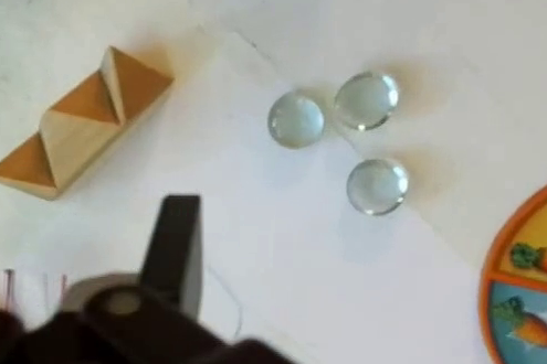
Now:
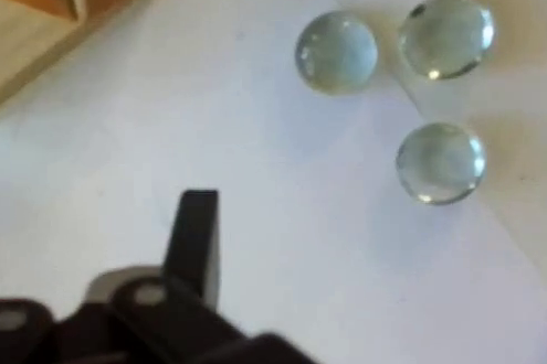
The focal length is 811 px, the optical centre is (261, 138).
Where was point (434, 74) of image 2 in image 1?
[362, 127]
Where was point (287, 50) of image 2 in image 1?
[262, 122]
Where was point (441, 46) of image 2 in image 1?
[363, 108]
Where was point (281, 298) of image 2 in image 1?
[283, 295]
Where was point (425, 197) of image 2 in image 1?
[369, 211]
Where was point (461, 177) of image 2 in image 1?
[391, 194]
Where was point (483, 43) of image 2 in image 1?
[391, 102]
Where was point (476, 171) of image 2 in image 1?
[402, 188]
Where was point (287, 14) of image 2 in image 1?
[259, 99]
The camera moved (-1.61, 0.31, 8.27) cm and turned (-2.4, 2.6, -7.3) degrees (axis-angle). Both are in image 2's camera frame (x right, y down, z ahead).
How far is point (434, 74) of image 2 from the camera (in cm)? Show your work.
In image 1: (362, 127)
Lens distortion: small
Corrected for the turn = (362, 127) rotated by (2.4, -2.6, 7.3) degrees = (328, 104)
Parallax in x = 328 − 434 = -106 px
Pixels from centre = 328 − 261 = 67 px
Depth = (focal length × move right − pixels from centre × move ahead) / parallax = (811 × (-1.61) − 67 × 8.27) / (-106) = (-1305.71 − 554.09) / (-106) = -1859.8 / (-106) = 17.5 cm
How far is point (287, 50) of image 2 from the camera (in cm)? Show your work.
In image 1: (262, 122)
Lens distortion: small
Corrected for the turn = (262, 122) rotated by (2.4, -2.6, 7.3) degrees = (229, 86)
Parallax in x = 229 − 287 = -58 px
Pixels from centre = 229 − 261 = -32 px
Depth = (focal length × move right − pixels from centre × move ahead) / parallax = (811 × (-1.61) − (-32) × 8.27) / (-58) = (-1305.71 − (-264.64)) / (-58) = -1041.07 / (-58) = 17.9 cm
